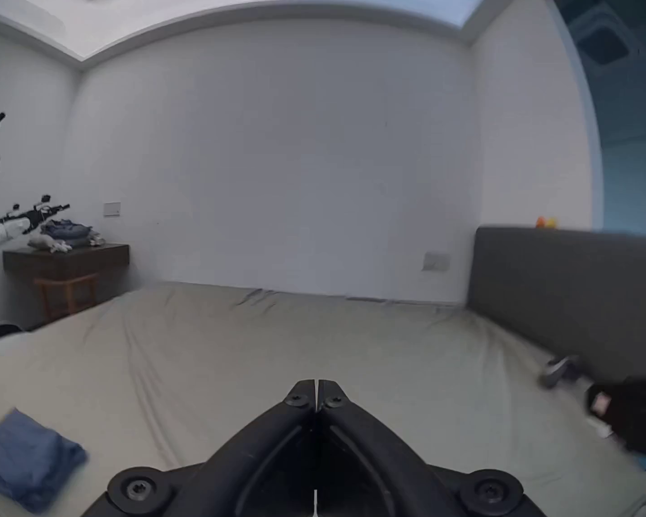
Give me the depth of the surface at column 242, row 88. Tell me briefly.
The surface at column 242, row 88 appears at a camera distance of 1322 mm.
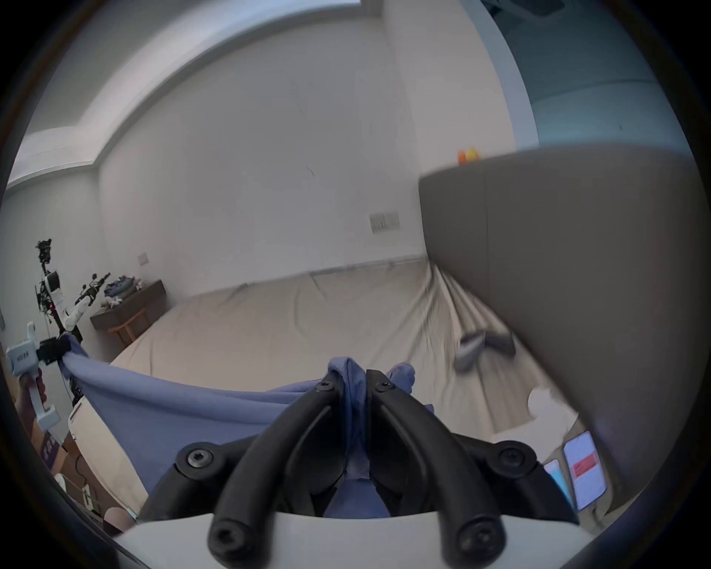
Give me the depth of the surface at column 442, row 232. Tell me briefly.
The surface at column 442, row 232 appears at a camera distance of 935 mm.
